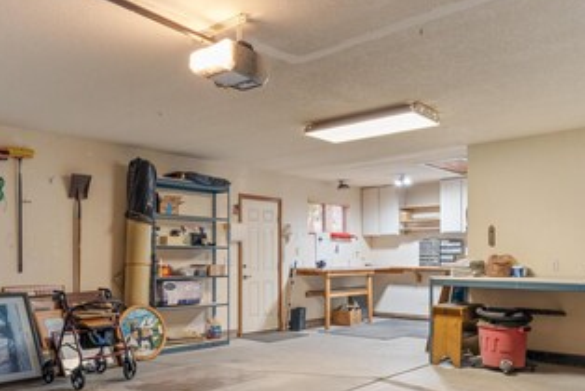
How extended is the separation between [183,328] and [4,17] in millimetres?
4803

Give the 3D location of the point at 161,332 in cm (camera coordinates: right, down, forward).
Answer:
(-155, 161, 607)

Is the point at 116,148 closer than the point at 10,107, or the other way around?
the point at 10,107

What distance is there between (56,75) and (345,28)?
2.24 m

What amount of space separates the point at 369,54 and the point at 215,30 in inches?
42.6

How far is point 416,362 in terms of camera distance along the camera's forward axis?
19.5ft

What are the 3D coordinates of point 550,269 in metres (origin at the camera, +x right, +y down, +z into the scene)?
(2.87, 0.85, 6.16)

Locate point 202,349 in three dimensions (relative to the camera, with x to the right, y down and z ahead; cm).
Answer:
(-119, 201, 676)

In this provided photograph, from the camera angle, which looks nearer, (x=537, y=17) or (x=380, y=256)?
(x=537, y=17)

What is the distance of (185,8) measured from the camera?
3123 millimetres

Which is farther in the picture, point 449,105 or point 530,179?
point 530,179

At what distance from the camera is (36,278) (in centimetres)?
569

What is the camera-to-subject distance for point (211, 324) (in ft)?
23.5

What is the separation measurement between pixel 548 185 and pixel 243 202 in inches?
165

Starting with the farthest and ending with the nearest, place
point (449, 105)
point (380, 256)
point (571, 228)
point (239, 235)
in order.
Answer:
point (380, 256)
point (239, 235)
point (571, 228)
point (449, 105)

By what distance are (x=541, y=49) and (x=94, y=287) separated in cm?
509

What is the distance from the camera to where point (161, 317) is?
248 inches

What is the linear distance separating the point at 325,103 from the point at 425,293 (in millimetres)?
6097

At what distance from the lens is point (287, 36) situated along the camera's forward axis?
11.5 ft

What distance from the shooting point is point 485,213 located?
265 inches

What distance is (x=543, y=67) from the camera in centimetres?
416

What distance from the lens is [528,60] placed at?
157 inches

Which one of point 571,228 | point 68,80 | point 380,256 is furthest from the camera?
point 380,256
